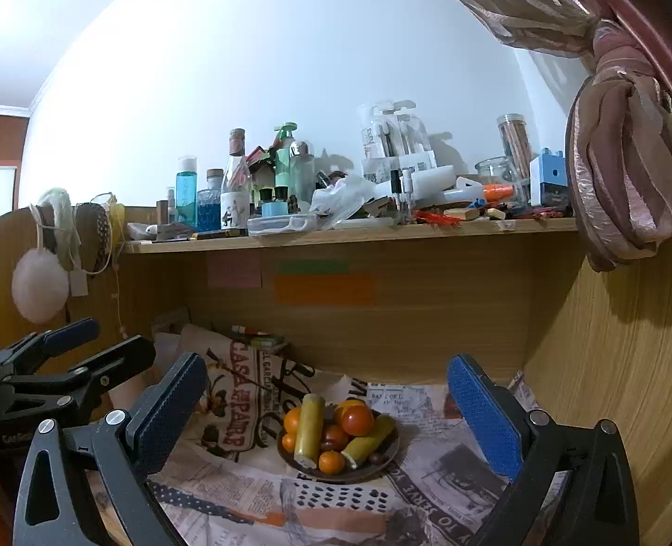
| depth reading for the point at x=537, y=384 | 391 millimeters |
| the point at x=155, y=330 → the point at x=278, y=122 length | 536 millimeters |
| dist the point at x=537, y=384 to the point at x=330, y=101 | 675 millimeters |
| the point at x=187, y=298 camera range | 660 millimeters |
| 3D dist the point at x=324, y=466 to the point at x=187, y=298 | 526 millimeters |
